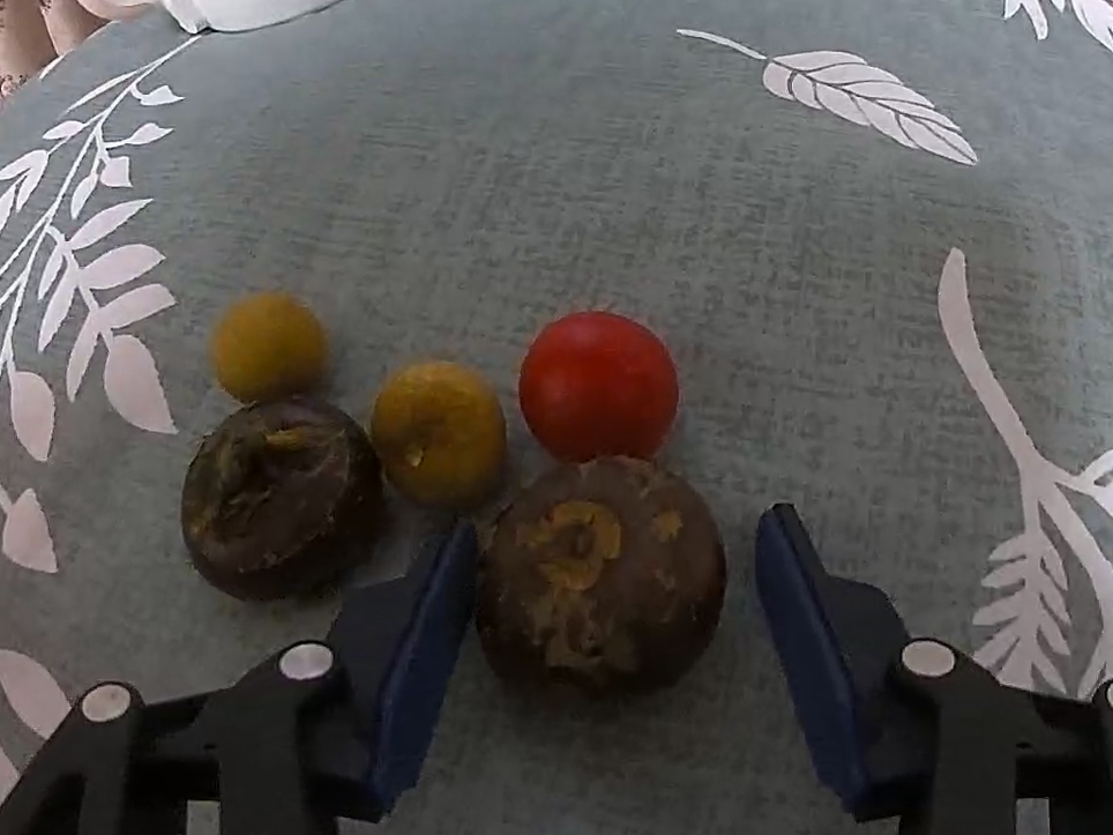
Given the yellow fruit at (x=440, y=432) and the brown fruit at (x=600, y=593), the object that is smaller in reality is the yellow fruit.
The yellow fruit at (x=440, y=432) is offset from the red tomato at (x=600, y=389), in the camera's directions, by 2.9 centimetres to the left, 0.8 centimetres down and 0.1 centimetres back.
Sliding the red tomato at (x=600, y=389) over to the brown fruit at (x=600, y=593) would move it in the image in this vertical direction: down.
